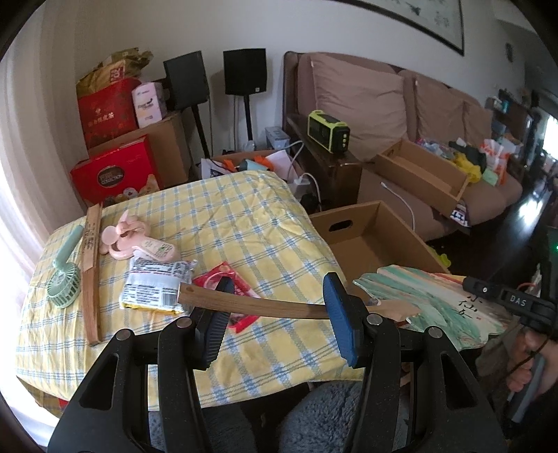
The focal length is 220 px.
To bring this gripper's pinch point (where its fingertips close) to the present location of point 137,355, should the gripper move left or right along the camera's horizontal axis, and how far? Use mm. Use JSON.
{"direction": "left", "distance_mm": 52}

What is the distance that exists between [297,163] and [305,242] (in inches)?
22.70

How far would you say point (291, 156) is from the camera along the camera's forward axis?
0.832m

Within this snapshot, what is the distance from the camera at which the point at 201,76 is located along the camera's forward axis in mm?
630

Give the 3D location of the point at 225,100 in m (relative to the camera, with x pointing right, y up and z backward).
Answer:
(-0.265, 0.640, -0.953)

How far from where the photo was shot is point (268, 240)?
0.942ft

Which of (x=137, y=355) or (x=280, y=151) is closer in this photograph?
(x=137, y=355)

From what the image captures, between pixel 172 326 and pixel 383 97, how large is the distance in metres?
1.116

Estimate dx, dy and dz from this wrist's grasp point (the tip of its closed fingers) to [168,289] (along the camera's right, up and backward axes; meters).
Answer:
(-0.113, -0.032, -0.065)

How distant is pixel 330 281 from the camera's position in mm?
105

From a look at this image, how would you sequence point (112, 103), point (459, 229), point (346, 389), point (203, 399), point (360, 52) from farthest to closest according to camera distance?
point (360, 52), point (459, 229), point (112, 103), point (346, 389), point (203, 399)

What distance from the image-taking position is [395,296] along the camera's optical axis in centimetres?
20.6

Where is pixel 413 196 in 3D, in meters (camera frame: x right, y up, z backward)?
(0.502, 0.105, -0.674)

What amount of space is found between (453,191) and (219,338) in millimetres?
967

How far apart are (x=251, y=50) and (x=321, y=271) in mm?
911

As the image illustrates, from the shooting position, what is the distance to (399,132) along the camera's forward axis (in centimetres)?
85.6

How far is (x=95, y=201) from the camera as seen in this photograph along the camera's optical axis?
572mm

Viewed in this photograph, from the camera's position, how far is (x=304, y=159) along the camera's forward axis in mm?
734

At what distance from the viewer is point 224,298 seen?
0.084m

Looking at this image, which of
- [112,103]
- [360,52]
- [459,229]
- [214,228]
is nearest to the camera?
[214,228]

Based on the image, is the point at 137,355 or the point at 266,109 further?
the point at 266,109

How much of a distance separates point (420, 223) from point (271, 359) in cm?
65.5

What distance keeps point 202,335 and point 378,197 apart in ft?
2.359

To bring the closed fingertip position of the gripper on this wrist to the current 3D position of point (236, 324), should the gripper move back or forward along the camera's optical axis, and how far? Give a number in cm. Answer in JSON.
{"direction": "forward", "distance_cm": 6.7}

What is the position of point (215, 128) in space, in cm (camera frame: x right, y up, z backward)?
(-33.2, 51.3, -103.0)

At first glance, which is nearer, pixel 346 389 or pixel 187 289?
pixel 187 289

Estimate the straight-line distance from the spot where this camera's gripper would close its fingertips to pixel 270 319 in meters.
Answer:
0.094
